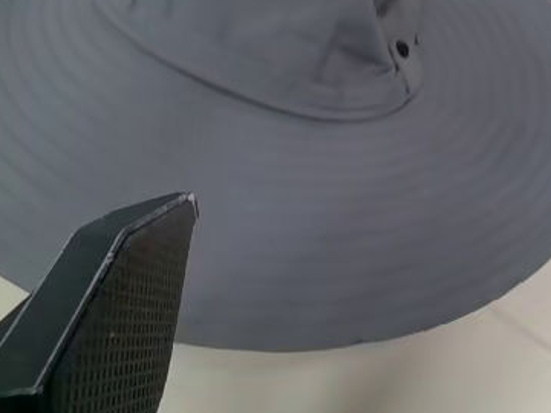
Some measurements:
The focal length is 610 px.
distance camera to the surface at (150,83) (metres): 0.19
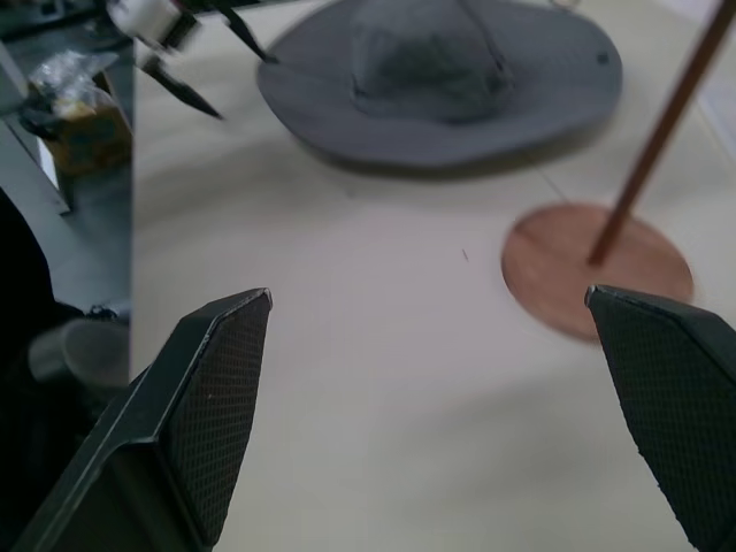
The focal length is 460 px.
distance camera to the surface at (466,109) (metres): 0.42
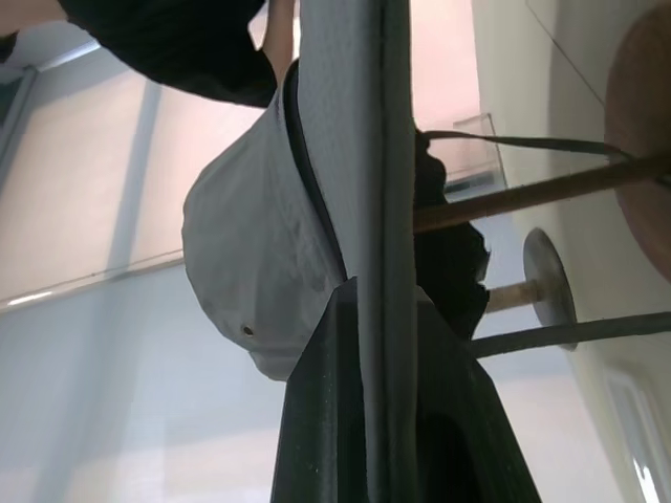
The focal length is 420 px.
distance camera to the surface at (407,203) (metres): 0.06
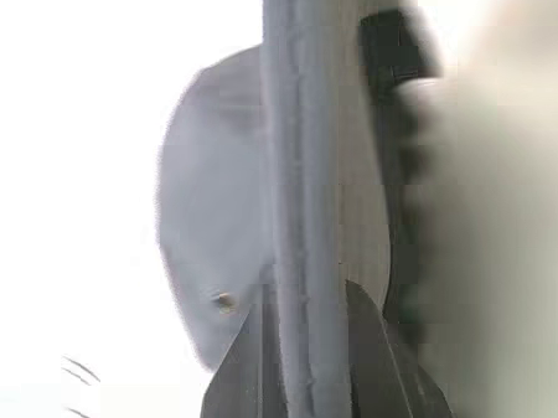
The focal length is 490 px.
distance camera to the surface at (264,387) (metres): 0.07
